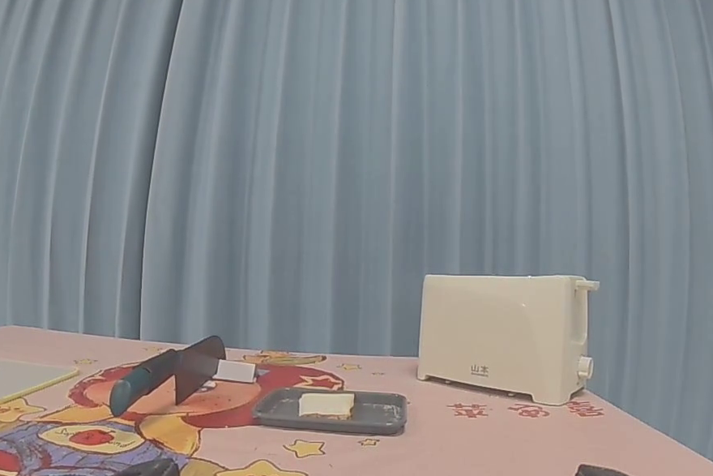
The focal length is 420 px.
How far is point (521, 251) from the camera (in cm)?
129.6
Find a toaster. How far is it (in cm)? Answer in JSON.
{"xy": [502, 333], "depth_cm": 52.9}
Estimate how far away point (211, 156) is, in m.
1.309
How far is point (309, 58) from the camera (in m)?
1.334
